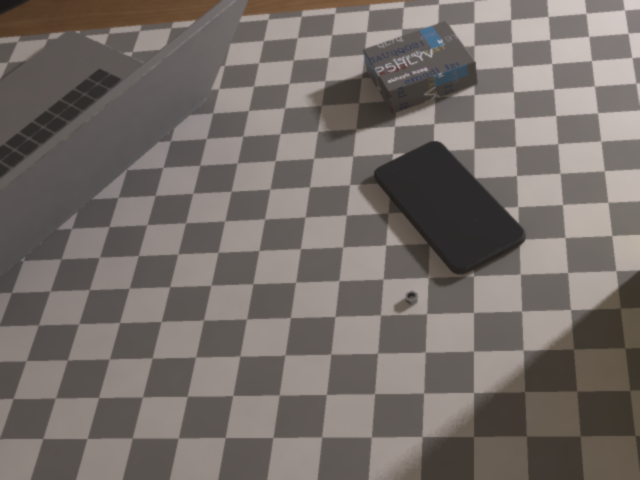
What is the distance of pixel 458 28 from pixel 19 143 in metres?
0.46

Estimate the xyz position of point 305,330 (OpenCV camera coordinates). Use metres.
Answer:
(-0.012, 0.073, 0.821)

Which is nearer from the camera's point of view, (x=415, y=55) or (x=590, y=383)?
(x=590, y=383)

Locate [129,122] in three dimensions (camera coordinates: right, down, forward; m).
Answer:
(-0.162, -0.100, 0.869)

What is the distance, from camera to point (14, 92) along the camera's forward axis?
42.72 inches

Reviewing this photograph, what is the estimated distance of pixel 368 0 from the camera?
250.6 cm

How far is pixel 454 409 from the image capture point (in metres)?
0.75

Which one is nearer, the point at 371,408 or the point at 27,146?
the point at 371,408

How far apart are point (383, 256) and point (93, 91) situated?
0.39m

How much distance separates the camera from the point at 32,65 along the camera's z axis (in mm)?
1112

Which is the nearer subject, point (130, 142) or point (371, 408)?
point (371, 408)

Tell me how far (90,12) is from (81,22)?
1.70 inches

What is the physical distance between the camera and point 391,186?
2.949 feet

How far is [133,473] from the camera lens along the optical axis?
0.76 m

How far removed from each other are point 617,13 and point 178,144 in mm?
452

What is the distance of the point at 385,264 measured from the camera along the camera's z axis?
852 mm

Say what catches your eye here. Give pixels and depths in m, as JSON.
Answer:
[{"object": "phone", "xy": [449, 207], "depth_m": 0.870}]

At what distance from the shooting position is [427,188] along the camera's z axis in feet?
2.92
